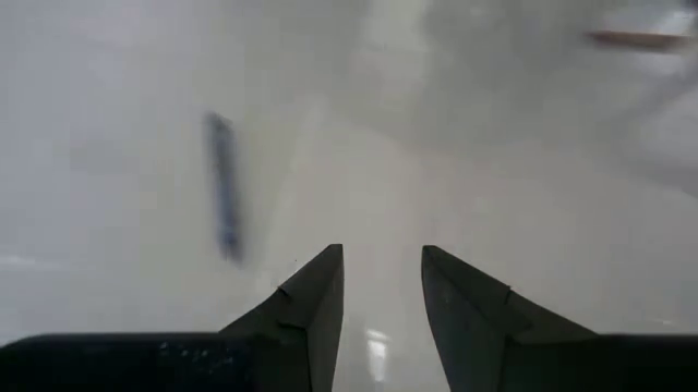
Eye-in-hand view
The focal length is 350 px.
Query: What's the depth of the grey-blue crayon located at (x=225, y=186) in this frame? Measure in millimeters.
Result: about 193 mm
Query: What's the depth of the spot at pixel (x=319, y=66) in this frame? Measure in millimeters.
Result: about 246 mm
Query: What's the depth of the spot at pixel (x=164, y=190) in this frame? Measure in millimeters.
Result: about 188 mm
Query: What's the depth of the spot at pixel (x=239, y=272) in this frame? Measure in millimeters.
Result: about 173 mm
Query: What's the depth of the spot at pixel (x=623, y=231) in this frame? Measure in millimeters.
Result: about 214 mm
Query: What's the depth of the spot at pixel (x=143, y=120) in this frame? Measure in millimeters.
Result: about 207 mm
